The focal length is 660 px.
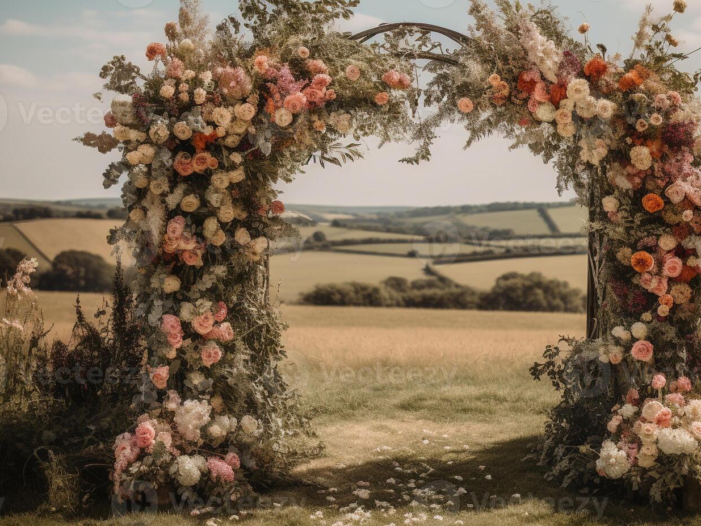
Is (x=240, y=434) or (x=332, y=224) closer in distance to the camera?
(x=240, y=434)

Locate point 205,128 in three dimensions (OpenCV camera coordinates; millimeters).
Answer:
(-1038, -968, 4872)

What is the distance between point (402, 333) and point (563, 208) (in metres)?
19.6

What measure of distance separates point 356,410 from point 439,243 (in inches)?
1006

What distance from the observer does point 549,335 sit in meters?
15.7

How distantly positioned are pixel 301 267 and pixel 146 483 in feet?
80.5

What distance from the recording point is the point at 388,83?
536 centimetres

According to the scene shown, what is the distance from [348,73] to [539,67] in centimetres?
150

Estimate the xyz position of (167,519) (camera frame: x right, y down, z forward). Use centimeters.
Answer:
(-126, 178, 471)

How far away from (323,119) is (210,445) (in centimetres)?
268

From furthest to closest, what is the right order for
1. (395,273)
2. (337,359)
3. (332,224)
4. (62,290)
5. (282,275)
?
(332,224) > (395,273) > (62,290) > (337,359) > (282,275)

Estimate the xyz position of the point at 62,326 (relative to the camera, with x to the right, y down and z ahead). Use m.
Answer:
(-4.64, 1.02, 11.13)

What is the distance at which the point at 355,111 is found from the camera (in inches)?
213

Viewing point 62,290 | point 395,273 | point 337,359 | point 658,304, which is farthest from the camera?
point 395,273

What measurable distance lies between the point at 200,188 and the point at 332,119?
3.78 feet

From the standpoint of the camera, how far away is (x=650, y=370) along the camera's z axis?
16.3 feet

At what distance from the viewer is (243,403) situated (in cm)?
535

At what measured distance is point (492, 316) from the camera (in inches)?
849

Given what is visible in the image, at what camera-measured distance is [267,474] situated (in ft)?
17.9

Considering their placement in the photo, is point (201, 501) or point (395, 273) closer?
point (201, 501)

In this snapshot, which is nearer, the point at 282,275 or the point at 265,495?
the point at 265,495

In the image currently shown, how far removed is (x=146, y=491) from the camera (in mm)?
4883

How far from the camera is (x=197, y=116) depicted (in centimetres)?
489
